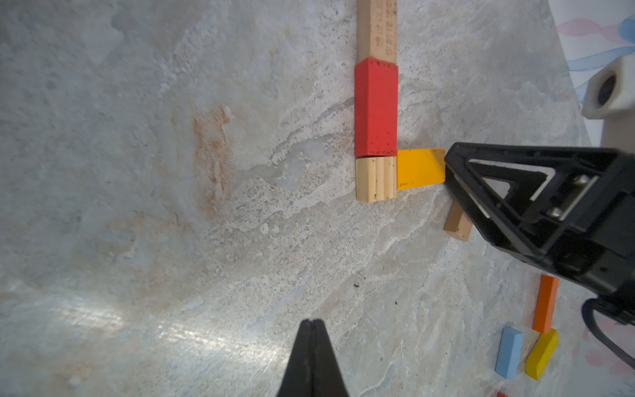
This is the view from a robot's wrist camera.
camera range to the short natural block at (375, 178): 16.0 cm
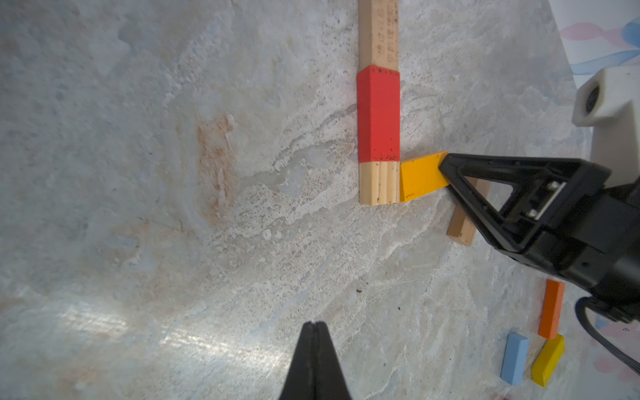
camera range to the yellow block at (420, 177): 18.3 cm
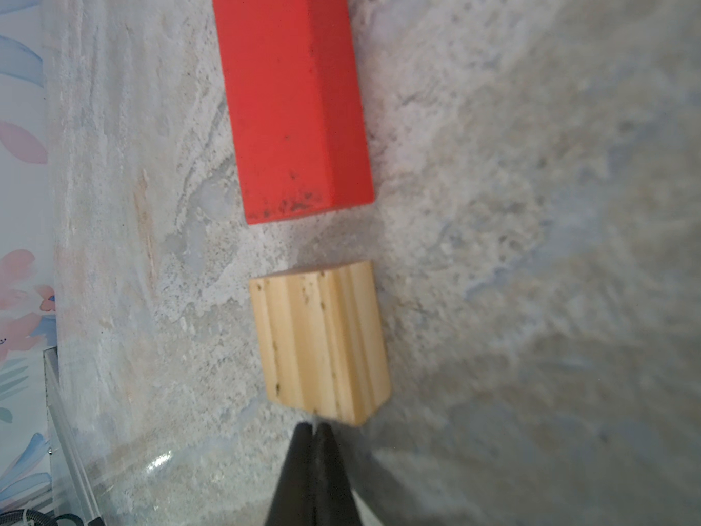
camera range to the point at (525, 315): 6.3 cm
